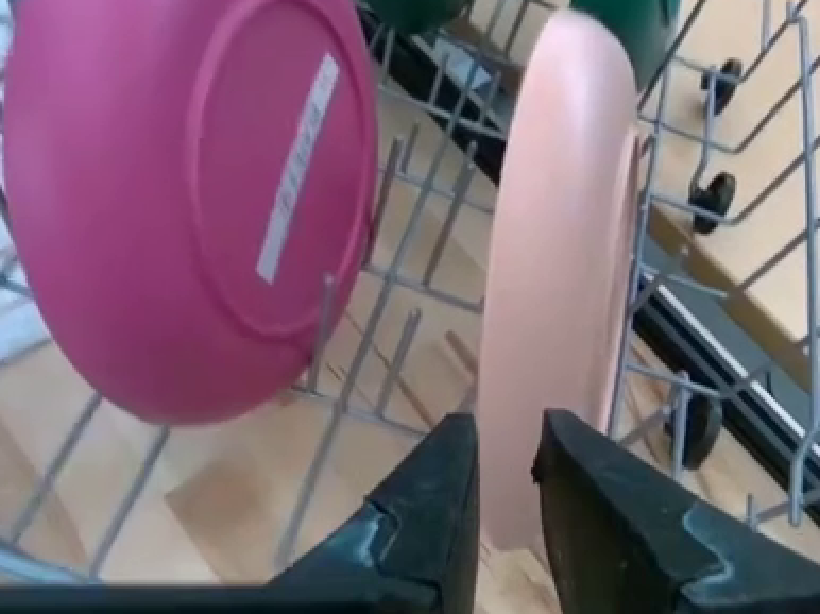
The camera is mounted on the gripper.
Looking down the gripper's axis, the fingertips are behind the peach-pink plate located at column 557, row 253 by 0.06 m.
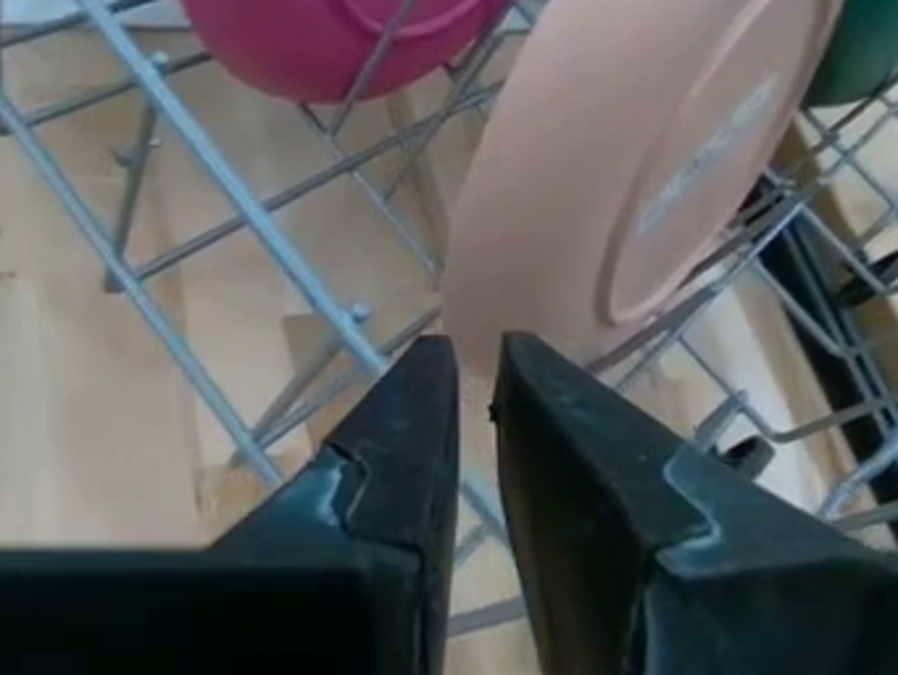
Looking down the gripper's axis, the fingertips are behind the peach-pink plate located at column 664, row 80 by 0.10 m.
